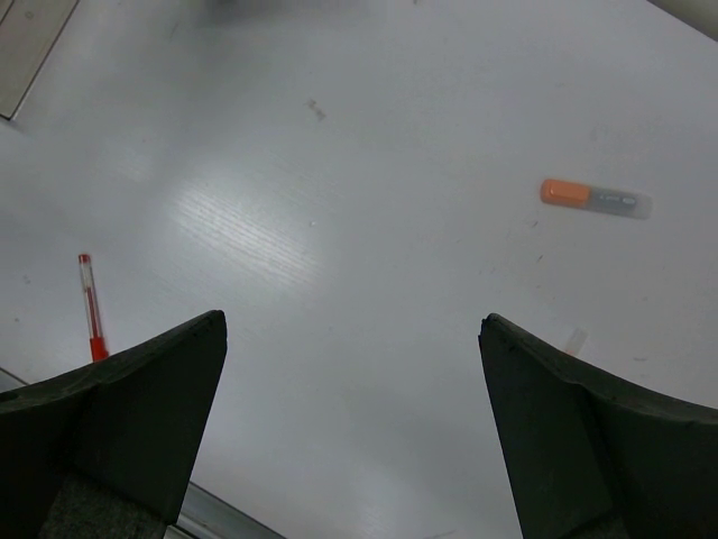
Query: Let me know whether the spot at pixel (67, 71) is farther from the camera than 30 inches.
Result: Nope.
Query: Range to the spot at pixel (608, 182)? Tell me briefly.
Result: Roughly 18.7 inches.
Query: distance camera the spot at pixel (71, 165)
Tell me briefly.
Result: It's 17.6 inches away.
Query: Let me know the depth of the spot at pixel (654, 210). Tell me briefly.
Result: Looks like 18.6 inches.
Query: How far does the camera sit from the spot at pixel (435, 42)? Tell me briefly.
Result: I'd estimate 18.8 inches.
Query: Please compute the straight-line distance between the spot at pixel (670, 43) and the spot at pixel (67, 71). Tell me briefly.
Result: I'd say 26.0 inches.
